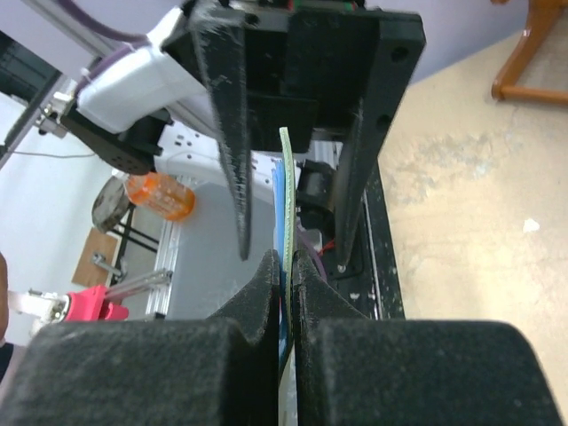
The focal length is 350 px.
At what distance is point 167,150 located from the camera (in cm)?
44.8

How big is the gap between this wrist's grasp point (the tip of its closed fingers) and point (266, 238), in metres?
0.563

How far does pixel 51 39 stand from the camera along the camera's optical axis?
0.716 meters

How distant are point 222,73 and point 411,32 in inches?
3.34

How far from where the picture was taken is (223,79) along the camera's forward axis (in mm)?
159

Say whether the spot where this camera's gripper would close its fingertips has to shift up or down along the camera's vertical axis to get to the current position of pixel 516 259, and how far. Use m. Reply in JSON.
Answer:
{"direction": "down", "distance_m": 0.037}

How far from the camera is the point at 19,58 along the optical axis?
2.596 m

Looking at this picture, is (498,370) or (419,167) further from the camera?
(419,167)

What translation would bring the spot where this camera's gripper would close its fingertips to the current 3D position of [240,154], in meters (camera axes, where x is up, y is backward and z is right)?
(0.048, -0.027, -0.024)

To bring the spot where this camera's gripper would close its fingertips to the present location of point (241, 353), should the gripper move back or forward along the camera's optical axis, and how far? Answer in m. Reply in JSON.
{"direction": "back", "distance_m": 0.107}

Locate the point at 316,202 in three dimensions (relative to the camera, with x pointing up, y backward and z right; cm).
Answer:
(2.1, -49.0, 3.7)

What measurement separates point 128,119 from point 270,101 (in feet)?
0.831

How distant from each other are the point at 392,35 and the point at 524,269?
393 millimetres

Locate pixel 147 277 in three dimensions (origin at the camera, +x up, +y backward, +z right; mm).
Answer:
(-149, -867, -355)

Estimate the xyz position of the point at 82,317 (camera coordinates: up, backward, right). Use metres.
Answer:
(-0.265, -0.917, -0.551)

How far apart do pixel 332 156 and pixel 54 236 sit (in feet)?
8.330

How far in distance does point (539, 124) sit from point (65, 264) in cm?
285.0

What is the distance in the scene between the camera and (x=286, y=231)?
13.4 cm

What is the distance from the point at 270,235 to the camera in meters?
0.706

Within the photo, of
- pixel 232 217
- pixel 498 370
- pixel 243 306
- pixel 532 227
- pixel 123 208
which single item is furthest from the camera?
pixel 123 208

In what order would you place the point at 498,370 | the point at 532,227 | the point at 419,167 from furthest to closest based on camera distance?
the point at 419,167 > the point at 532,227 > the point at 498,370

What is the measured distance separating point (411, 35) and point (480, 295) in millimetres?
390

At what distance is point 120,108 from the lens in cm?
36.6

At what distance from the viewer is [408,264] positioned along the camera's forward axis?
51.5 cm

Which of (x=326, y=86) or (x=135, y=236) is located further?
(x=135, y=236)

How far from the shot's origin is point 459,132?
21.91 inches

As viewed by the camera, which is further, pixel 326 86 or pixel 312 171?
pixel 312 171
